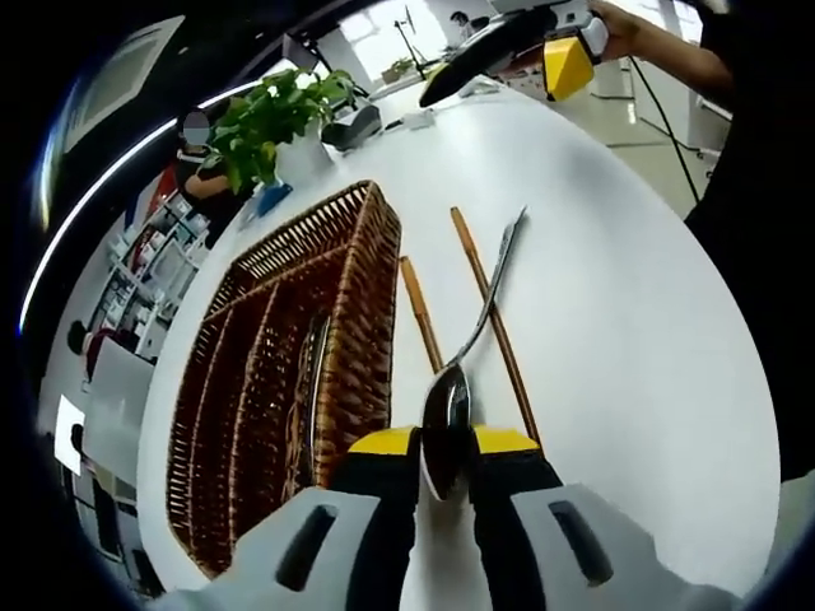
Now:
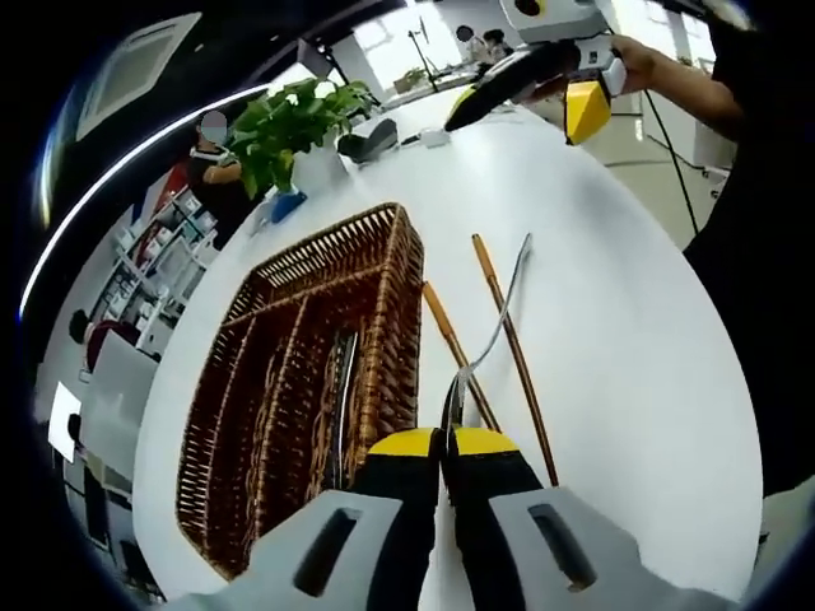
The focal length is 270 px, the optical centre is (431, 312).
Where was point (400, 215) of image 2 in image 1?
[372, 191]
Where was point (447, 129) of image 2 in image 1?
[424, 105]
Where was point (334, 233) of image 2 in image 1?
[309, 217]
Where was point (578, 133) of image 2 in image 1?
[559, 89]
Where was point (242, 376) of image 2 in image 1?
[220, 369]
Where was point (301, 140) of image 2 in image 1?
[283, 131]
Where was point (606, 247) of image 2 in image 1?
[598, 217]
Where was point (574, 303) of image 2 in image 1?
[565, 276]
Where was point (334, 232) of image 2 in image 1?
[309, 216]
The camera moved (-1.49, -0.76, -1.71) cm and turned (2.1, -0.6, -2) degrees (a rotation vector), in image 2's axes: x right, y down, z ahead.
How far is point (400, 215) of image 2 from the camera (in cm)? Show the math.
Match in image 1: (372, 191)
Lens distortion: too large to triangulate
Depth ≈ 22.6 cm
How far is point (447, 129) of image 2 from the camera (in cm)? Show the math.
Match in image 1: (424, 105)
Lens distortion: too large to triangulate
Depth ≈ 20.7 cm
